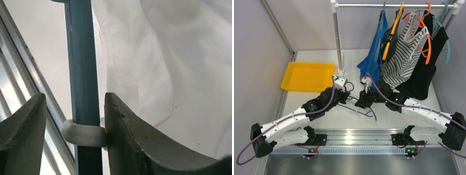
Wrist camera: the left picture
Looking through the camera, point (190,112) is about 27.2 cm away.
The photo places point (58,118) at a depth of 35.5 cm.
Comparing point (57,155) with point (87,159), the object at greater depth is point (57,155).
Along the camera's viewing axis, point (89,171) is 12.0 cm out.
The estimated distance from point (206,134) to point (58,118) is 17.7 cm.
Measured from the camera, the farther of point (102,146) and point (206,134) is point (206,134).
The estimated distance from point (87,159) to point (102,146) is 0.8 cm.
